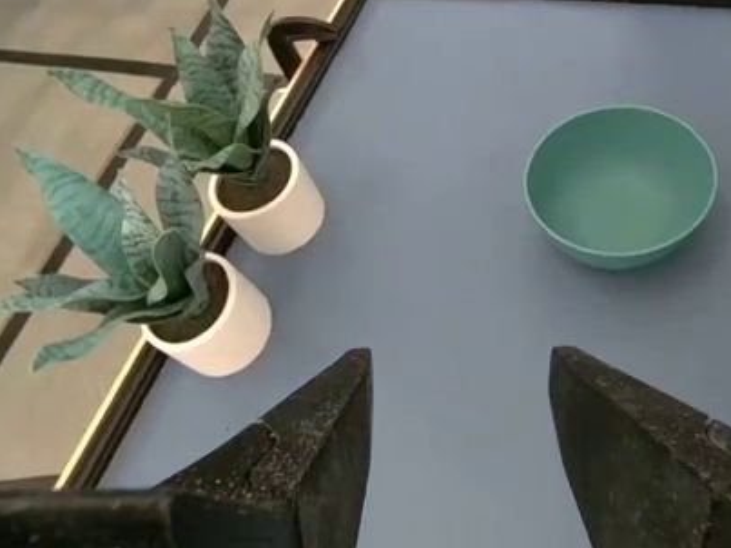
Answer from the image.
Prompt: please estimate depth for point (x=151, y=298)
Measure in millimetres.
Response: 442 mm

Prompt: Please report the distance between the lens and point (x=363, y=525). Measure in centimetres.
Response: 47 cm

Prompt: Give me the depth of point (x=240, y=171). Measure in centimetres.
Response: 54 cm

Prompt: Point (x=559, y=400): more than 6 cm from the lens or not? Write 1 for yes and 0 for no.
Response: 1

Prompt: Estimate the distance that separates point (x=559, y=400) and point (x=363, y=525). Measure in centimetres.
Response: 41 cm

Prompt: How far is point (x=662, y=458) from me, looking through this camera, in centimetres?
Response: 7 cm

